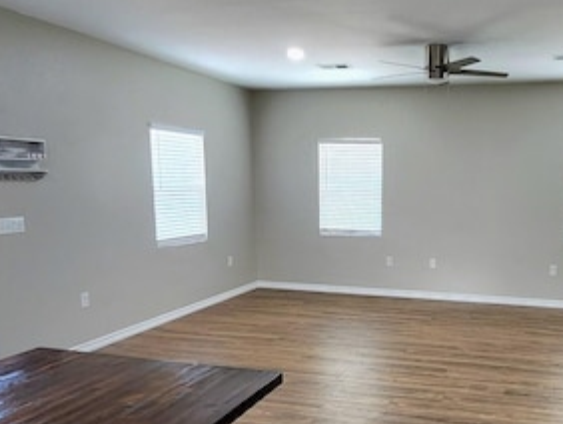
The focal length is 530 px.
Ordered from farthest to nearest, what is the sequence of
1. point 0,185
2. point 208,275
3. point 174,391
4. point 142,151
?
1. point 208,275
2. point 142,151
3. point 0,185
4. point 174,391

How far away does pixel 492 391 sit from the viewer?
347 cm

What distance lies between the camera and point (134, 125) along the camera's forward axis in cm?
551

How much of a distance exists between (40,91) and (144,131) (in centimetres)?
112

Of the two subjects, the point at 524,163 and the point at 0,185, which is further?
the point at 524,163

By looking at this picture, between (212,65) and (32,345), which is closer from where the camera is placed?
(32,345)

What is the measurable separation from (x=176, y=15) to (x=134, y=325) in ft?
9.43

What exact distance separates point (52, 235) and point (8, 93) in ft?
3.48

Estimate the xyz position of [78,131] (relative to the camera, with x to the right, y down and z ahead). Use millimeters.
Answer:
(-1558, -619, 4940)

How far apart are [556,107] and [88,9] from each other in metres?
4.58

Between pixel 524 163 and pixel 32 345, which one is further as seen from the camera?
pixel 524 163

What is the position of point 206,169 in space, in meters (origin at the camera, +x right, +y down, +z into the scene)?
(-0.76, -0.45, 6.49)

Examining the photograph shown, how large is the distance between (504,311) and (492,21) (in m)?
3.38

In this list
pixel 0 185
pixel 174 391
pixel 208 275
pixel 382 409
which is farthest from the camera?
pixel 208 275

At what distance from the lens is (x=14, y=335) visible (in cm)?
436

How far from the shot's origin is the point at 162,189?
5.89 metres

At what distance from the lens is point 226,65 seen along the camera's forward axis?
18.8ft

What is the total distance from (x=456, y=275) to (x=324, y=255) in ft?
5.81

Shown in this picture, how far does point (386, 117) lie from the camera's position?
6572mm

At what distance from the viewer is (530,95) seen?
5.79 meters

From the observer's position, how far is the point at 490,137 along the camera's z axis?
6.02 meters

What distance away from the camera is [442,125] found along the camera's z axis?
20.6 feet

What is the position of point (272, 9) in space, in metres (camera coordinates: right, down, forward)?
(0.00, -1.31, 3.77)
